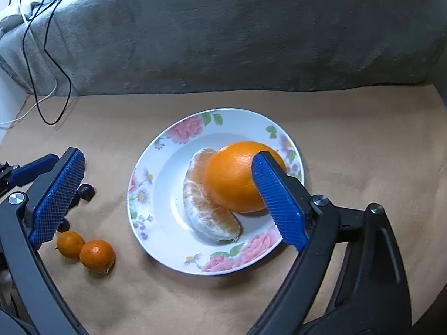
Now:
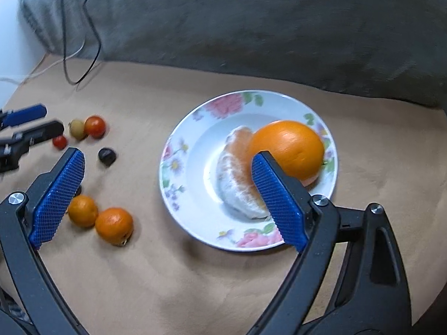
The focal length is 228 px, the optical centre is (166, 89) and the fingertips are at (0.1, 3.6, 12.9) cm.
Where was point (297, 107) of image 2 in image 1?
[258, 120]
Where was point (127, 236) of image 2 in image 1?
[110, 265]
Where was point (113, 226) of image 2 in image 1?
[97, 256]
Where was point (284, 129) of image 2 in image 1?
[237, 152]
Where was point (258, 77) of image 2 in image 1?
[221, 91]
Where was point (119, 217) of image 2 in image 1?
[102, 247]
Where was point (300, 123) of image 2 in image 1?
[255, 143]
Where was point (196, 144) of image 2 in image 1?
[161, 173]
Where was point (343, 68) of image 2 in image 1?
[307, 67]
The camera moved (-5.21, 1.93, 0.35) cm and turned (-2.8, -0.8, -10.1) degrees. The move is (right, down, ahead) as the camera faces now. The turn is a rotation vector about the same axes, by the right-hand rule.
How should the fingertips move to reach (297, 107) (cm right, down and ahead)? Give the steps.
In image 1: (258, 120)
Lens distortion: too large to triangulate
Estimated depth ≈ 22.2 cm
Right of the camera ≈ 14.5 cm
Down from the camera ≈ 1.9 cm
Offset = (right, down, depth) − fingertips = (14.5, 1.9, 22.2) − (0.1, 3.6, 12.9) = (14.4, -1.7, 9.3) cm
Between the fingers? no
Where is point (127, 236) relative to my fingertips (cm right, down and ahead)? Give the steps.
In image 1: (110, 265)
Lens distortion: too large to triangulate
Estimated depth ≈ 19.2 cm
Right of the camera ≈ -3.9 cm
Down from the camera ≈ 14.8 cm
Offset = (right, down, depth) − fingertips = (-3.9, 14.8, 19.2) − (0.1, 3.6, 12.9) = (-4.0, 11.2, 6.3) cm
Between the fingers? no
